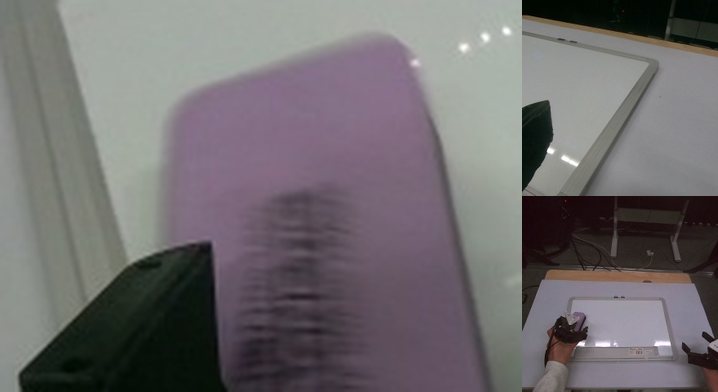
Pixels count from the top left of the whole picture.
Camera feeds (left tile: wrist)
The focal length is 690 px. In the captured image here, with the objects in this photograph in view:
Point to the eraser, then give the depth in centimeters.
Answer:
[346,362], 11.2 centimeters

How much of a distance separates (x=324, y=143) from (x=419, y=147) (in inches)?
0.74

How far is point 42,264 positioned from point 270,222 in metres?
0.068

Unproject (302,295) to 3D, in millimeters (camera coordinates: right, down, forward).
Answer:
(7, 17, 115)

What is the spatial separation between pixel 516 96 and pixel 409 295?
0.245 ft

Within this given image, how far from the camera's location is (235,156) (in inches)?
5.62

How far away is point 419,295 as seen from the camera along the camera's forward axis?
4.50 inches

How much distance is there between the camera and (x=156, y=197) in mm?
173

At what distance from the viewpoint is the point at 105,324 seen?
79 mm

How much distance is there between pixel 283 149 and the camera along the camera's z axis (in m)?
0.140

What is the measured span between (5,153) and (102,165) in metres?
0.032

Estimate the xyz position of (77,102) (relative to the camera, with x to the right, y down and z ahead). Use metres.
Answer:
(-0.047, -0.024, 0.196)

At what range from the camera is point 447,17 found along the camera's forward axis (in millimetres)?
184

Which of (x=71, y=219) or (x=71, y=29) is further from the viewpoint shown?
(x=71, y=29)

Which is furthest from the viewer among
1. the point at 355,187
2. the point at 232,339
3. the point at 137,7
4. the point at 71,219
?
the point at 137,7

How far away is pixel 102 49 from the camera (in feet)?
0.674

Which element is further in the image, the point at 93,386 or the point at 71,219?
the point at 71,219

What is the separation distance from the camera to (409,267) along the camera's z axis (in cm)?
11.8
